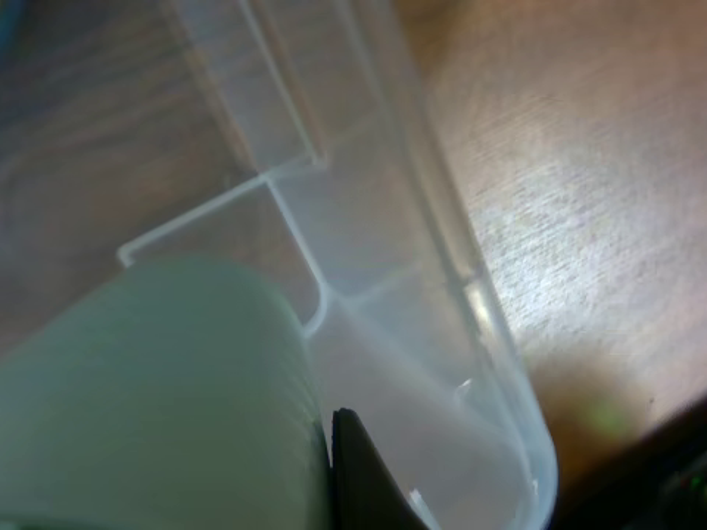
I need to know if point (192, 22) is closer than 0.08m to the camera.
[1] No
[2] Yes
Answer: [1] No
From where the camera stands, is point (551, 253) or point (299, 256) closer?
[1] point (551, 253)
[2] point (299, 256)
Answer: [2] point (299, 256)
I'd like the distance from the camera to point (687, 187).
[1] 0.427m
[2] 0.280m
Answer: [2] 0.280m
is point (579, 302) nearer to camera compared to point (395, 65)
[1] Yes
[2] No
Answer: [2] No
